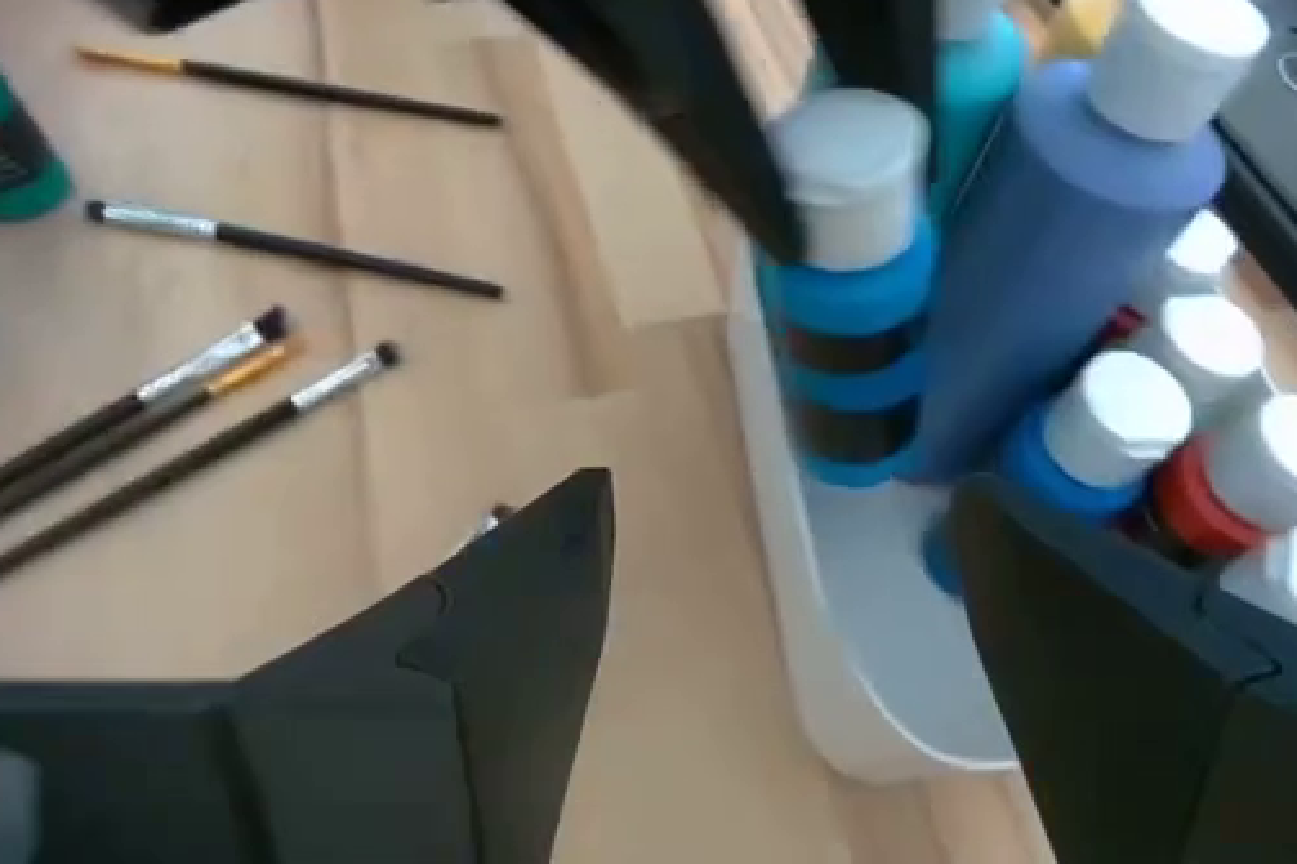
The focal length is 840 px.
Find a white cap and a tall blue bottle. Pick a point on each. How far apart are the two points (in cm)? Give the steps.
White cap: pixel (1184, 42), depth ~ 16.0 cm
Tall blue bottle: pixel (1099, 171), depth ~ 17.9 cm
Offset in the image plane ~ 2.2 cm
Depth offset = 17.9 - 16.0 = 1.9 cm
Distance = sqrt(offset in the image plane**2 + depth offset**2) = sqrt(2.2**2 + 1.9**2) = 2.9 cm
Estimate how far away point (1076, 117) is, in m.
0.18
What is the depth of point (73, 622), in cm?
23.0
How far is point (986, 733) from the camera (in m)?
0.25
